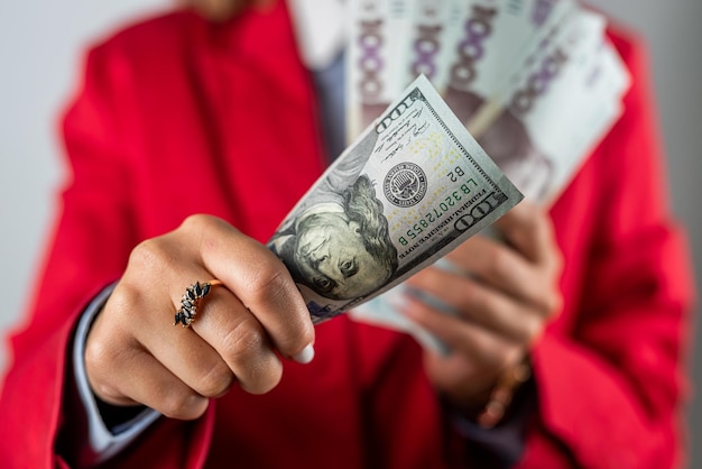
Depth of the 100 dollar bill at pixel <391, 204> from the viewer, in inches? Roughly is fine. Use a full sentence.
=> The z-distance from the camera to the 100 dollar bill at pixel <391, 204> is 18in.
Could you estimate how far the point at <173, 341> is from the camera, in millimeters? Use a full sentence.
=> The camera is separated from the point at <173, 341> by 449mm.
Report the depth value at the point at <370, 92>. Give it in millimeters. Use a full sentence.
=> The point at <370, 92> lies at roughly 601mm from the camera.
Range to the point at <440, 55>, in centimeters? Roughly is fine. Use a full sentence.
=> From the viewpoint of this photo, the point at <440, 55> is 61cm away.
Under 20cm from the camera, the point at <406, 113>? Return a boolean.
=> false
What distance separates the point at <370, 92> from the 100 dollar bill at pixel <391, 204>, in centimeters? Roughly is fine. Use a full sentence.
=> The direct distance between the point at <370, 92> and the 100 dollar bill at pixel <391, 204> works out to 17cm.
